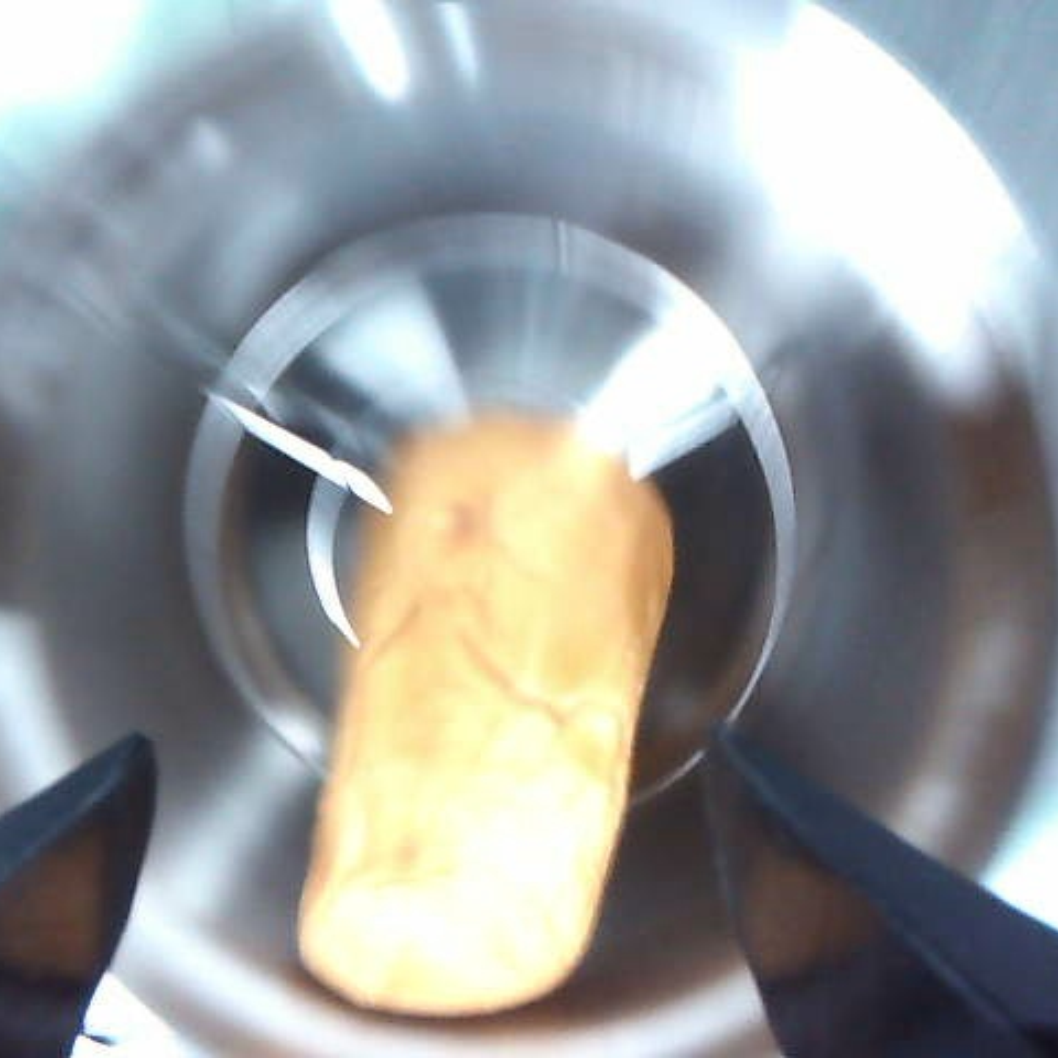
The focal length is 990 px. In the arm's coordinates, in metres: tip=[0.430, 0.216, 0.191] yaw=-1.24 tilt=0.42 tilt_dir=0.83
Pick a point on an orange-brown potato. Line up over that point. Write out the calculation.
Orange-brown potato: at (488, 730)
Going straight down, the gripper lands at: (462, 731)
Offset right in the image ≈ 0.003 m
Offset up in the image ≈ 0.001 m
Image right, in the arm's axes = (cos(yaw), sin(yaw)) = (cos(-1.24), sin(-1.24)) = (0.325, -0.946)
Image up, in the arm's axes = (-sin(yaw), cos(yaw)) = (0.946, 0.325)
Move = offset right × image right + offset up × image up = 0.003 × (0.325, -0.946) + 0.001 × (0.946, 0.325) = (0.002, -0.003) m
Target = tip + move = (0.430, 0.216) + (0.002, -0.003) = (0.432, 0.213) m
Length of the move = √(0.002² + (-0.003)²) = 0.004 m
Lined up before moving (within 0.02 m)? 0.004 < 0.02, so yes
